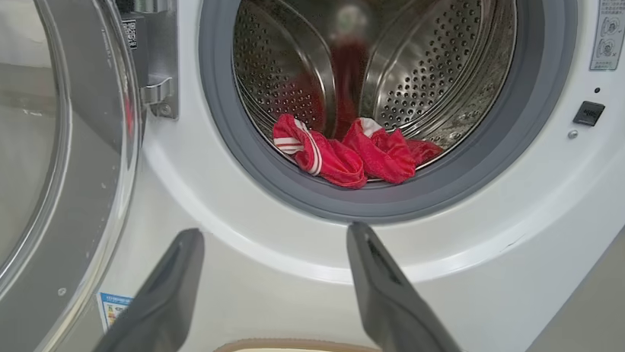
Q1. Which is further into the scene, the perforated steel drum located at (432, 48) or the surface at (242, 277)? Use a full sentence.
A1. Between the surface at (242, 277) and the perforated steel drum located at (432, 48), the one that lies farther from the camera is the perforated steel drum located at (432, 48).

Q2. Depth check: which is nearer the camera, the surface at (573, 134) or the surface at (333, 113)? Use a full sentence.
A2. Comparing the surface at (573, 134) and the surface at (333, 113), the smaller distance from the camera belongs to the surface at (573, 134).

Q3. Range to the surface at (489, 255)? Use a full sentence.
A3. The camera sees the surface at (489, 255) at a depth of 42.0 centimeters.

Q4. Next, the distance between the surface at (490, 194) and the perforated steel drum located at (432, 48). Use a full sentence.
A4. From the surface at (490, 194) to the perforated steel drum located at (432, 48) it is 32.1 centimeters.

Q5. Which one is deeper in the image, the surface at (226, 196) or the surface at (208, 36)? Use a full sentence.
A5. Seen from the camera, of the surface at (208, 36) and the surface at (226, 196) the further one is the surface at (226, 196).

Q6. what's the real distance the surface at (242, 277) to the surface at (333, 113)
Use a full sentence.
A6. The actual distance between the surface at (242, 277) and the surface at (333, 113) is close to 36.3 centimeters.

